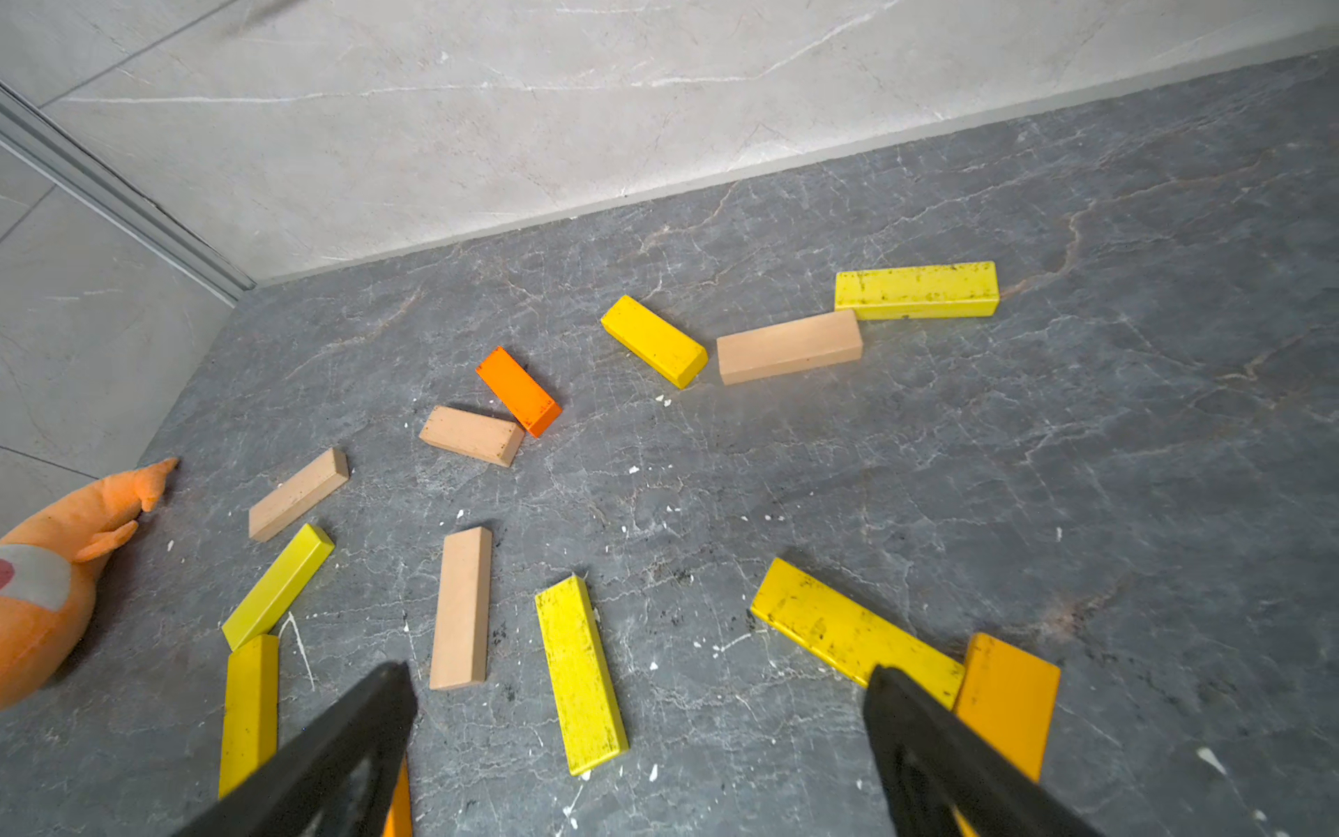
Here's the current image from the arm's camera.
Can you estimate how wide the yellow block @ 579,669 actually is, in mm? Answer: Just about 33 millimetres.
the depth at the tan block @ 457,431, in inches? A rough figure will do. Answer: Roughly 15 inches from the viewpoint.
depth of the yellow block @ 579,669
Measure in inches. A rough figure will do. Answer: Looks like 10 inches.
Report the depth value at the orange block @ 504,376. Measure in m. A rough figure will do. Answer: I'd say 0.38 metres.
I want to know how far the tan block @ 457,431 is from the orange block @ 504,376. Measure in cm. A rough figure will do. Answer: approx 5 centimetres
